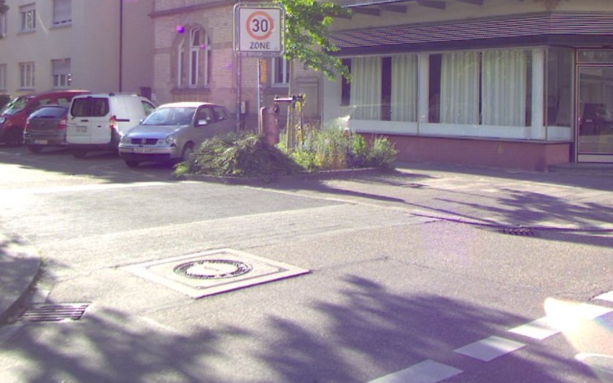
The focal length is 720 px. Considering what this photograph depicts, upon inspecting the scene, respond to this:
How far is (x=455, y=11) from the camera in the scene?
55.5 feet

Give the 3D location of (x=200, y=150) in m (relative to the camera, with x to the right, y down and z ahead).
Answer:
(-2.08, -0.77, 14.09)

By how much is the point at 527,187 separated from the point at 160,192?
620 cm

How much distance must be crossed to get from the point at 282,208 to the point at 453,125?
8.71m

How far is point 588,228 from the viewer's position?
9.39 meters

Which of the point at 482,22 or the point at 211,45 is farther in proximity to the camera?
the point at 211,45

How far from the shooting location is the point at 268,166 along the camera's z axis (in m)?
13.2

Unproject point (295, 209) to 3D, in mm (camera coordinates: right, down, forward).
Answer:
(-162, 218, 9590)

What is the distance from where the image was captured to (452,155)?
17.2 metres

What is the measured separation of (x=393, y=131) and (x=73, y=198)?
1007 cm

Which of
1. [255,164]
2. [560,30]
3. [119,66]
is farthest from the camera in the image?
[119,66]

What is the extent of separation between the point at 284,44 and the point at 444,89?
473 centimetres

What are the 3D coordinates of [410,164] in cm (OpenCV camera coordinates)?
(232, -61, 1647)

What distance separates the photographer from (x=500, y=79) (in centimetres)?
1675

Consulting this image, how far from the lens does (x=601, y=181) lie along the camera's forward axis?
13.7 meters

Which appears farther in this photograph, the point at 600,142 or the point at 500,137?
the point at 600,142

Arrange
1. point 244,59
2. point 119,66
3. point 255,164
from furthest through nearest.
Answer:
1. point 119,66
2. point 244,59
3. point 255,164

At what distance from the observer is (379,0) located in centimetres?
1710

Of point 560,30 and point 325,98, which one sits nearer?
point 560,30

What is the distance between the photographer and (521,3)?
1560 centimetres

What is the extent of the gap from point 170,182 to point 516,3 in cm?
855

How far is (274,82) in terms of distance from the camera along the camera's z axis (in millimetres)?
22323

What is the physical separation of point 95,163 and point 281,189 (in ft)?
24.1
